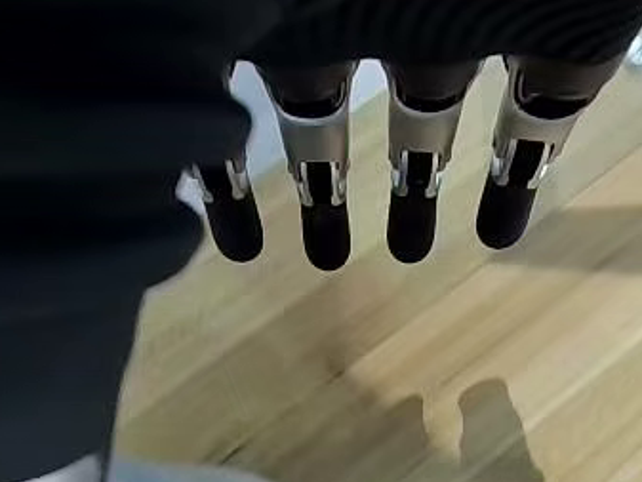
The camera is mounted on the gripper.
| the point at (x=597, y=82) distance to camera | 11 cm. |
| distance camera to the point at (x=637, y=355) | 21 cm. |
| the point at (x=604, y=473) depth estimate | 17 cm. |
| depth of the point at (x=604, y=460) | 18 cm. |
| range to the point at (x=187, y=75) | 6 cm. |
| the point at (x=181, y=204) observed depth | 7 cm. |
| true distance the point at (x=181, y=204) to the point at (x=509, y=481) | 17 cm. |
